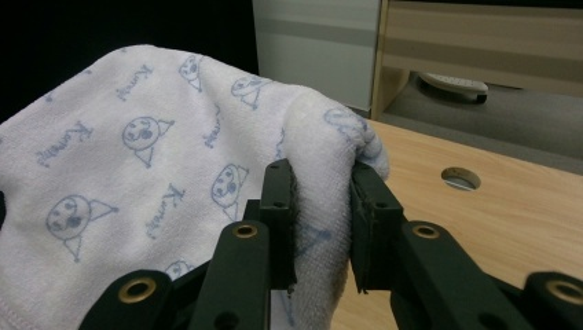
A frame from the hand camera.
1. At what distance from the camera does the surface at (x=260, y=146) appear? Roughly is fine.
11 centimetres
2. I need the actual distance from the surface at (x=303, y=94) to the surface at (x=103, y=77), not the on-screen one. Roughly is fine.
12 centimetres
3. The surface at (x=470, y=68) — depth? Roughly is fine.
122 centimetres
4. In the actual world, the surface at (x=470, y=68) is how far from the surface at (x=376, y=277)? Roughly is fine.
142 centimetres
